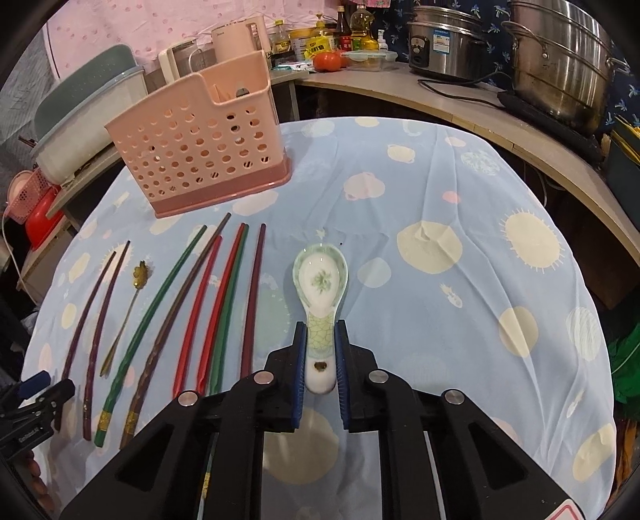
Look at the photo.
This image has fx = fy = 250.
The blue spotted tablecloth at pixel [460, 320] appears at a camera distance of 0.13 m.
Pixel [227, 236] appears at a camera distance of 0.21 m.
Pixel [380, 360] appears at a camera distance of 0.13 m.
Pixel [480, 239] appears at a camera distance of 0.17 m.
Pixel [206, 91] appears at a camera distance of 0.16 m.
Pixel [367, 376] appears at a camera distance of 0.07 m.
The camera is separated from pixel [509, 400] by 0.10 m.
